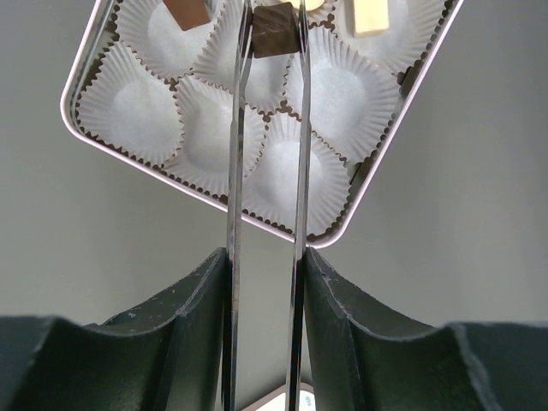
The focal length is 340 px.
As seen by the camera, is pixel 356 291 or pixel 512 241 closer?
pixel 356 291

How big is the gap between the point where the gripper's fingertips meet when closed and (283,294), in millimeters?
122

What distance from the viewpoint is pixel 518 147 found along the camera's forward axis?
24.3cm

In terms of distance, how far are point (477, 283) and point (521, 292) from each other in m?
0.04

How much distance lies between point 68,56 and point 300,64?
0.570 feet

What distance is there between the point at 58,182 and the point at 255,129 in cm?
16.1

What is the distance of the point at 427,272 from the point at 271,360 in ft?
0.46

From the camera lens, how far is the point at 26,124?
0.821ft

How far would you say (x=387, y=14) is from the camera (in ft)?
0.69

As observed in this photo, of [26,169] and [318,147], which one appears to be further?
[26,169]

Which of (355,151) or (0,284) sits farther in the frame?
(0,284)

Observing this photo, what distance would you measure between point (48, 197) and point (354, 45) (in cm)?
25.1

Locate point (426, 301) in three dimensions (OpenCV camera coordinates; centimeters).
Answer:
(11.9, 7.3, 25.9)

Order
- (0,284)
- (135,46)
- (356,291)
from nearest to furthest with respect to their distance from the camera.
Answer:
1. (356,291)
2. (135,46)
3. (0,284)

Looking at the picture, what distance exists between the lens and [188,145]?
0.753ft

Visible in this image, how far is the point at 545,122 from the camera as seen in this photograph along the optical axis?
0.790ft

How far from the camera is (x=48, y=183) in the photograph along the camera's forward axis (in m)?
0.26

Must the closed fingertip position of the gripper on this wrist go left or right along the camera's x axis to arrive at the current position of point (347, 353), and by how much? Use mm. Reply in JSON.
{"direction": "right", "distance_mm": 18}

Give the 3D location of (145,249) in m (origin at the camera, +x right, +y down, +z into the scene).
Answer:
(-0.100, 0.032, 0.260)

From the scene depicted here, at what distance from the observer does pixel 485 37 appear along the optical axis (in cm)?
23.4

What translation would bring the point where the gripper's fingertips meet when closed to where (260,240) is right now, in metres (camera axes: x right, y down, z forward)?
(-0.006, 0.004, 0.107)

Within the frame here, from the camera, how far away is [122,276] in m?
0.26

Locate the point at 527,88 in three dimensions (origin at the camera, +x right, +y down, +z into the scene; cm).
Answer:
(18.2, -8.6, 23.8)

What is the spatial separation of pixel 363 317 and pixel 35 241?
0.916 feet

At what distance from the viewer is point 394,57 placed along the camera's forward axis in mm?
213

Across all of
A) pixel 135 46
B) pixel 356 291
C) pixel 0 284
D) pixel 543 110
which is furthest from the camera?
pixel 0 284

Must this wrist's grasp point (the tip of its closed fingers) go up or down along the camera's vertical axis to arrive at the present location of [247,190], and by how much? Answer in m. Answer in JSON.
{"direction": "up", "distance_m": 0.032}
